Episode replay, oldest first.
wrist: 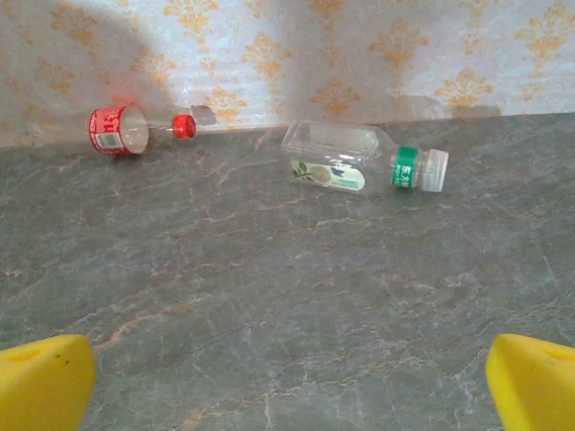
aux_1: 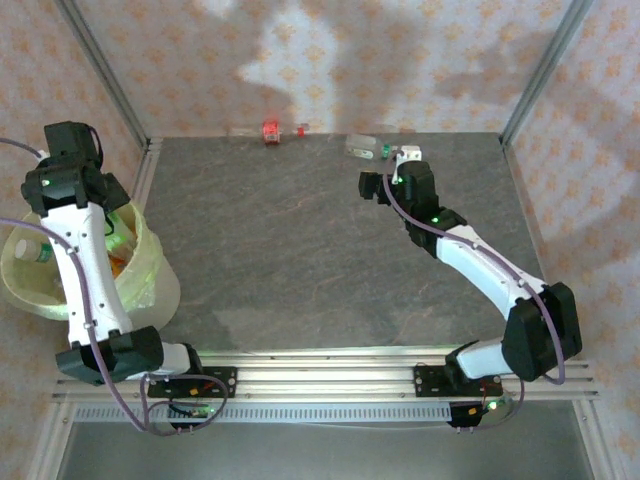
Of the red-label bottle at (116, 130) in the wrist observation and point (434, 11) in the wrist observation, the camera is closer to point (434, 11) in the wrist observation.
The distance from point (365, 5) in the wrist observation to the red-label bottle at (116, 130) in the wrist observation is 0.32m.
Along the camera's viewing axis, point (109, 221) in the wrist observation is 0.46m out.
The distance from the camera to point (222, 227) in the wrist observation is 0.42m.
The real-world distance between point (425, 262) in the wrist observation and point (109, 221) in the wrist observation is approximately 0.35m.
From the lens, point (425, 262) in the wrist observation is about 0.36m away.
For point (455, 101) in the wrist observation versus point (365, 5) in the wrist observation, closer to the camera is point (365, 5) in the wrist observation.
